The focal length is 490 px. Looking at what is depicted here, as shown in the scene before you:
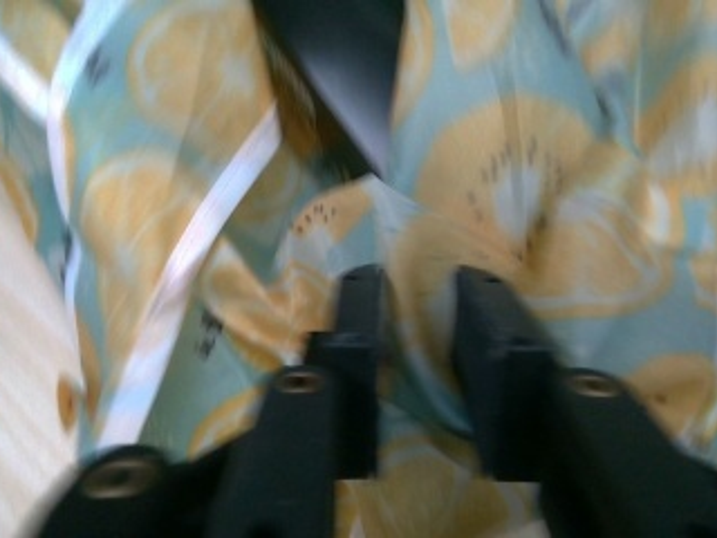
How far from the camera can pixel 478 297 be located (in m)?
0.087

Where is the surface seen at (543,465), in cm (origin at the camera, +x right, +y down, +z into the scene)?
(2.7, 2.8, 6.9)

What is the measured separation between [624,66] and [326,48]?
105 millimetres

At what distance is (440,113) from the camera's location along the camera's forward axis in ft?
0.451

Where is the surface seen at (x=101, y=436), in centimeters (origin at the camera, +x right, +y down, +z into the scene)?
(-6.5, 4.2, 12.4)

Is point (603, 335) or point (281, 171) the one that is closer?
point (603, 335)

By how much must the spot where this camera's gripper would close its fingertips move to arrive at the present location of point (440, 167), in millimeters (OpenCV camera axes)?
(11, -35, 22)

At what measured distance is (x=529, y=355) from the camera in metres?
0.071

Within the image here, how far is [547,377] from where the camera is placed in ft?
0.232

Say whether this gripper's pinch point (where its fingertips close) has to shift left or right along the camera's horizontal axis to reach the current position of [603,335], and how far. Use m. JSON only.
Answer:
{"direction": "right", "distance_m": 0.051}

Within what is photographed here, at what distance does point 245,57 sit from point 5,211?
11.1 centimetres

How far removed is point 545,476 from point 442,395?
31 millimetres

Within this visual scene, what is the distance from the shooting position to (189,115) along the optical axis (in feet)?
0.461

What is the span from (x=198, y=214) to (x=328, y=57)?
61 millimetres

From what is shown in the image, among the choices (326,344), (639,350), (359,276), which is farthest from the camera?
(639,350)

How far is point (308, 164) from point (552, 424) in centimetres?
11.5

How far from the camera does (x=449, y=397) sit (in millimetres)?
97

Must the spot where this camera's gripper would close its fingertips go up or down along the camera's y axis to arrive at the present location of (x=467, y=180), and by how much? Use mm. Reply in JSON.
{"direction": "up", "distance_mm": 31}

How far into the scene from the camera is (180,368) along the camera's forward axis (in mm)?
127

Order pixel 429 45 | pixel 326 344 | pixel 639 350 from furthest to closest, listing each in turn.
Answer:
pixel 429 45 > pixel 639 350 > pixel 326 344

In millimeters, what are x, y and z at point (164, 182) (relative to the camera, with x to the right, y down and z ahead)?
(-53, -24, 134)

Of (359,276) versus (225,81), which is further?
(225,81)

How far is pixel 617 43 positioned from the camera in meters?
0.167

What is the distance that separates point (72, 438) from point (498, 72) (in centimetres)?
17.2

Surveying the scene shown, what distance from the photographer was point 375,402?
7.5 cm

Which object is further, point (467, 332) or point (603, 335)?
point (603, 335)

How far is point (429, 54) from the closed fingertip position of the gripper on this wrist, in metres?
0.075
